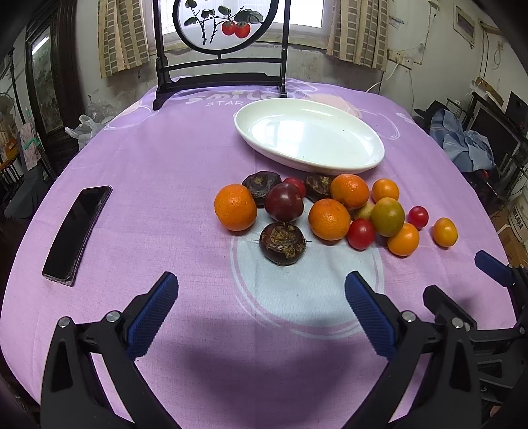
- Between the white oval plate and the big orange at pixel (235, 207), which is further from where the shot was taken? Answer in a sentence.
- Of the big orange at pixel (235, 207) and the white oval plate, the one farther from the camera is the white oval plate.
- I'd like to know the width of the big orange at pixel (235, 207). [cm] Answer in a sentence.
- The big orange at pixel (235, 207) has a width of 3.7 centimetres.
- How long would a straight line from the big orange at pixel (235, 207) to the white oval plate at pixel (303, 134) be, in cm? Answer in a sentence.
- The Euclidean distance from the big orange at pixel (235, 207) to the white oval plate at pixel (303, 134) measures 22.4 centimetres.
